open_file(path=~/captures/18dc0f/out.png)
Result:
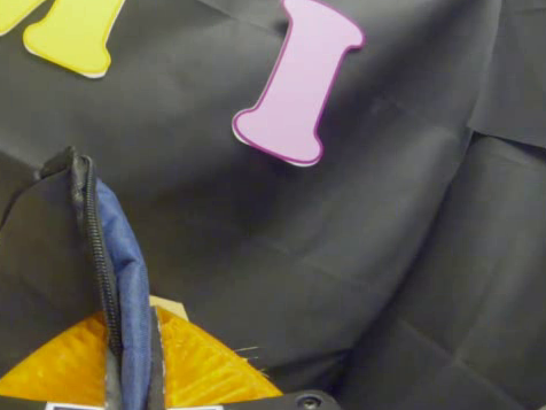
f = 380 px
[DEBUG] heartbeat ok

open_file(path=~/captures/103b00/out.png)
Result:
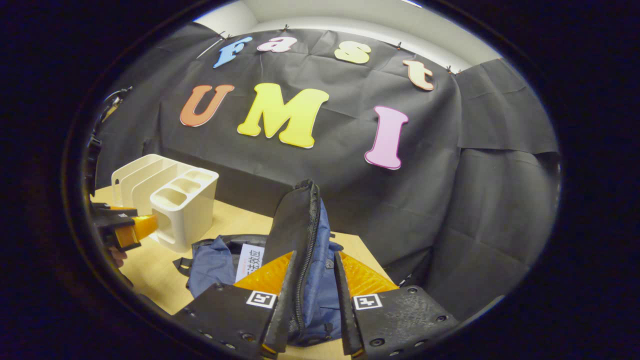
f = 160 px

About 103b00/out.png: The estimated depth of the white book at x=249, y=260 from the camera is 32.2cm.
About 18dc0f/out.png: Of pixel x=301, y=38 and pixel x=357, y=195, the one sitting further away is pixel x=357, y=195.
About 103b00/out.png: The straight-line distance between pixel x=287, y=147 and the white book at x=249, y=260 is 52.5cm.
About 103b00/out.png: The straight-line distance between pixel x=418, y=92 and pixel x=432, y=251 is 96.5cm.
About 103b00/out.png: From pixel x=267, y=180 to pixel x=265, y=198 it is 9.5cm.
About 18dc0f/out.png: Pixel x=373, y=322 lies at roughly 82.3cm from the camera.
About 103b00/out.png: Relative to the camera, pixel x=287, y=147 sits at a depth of 66.7cm.
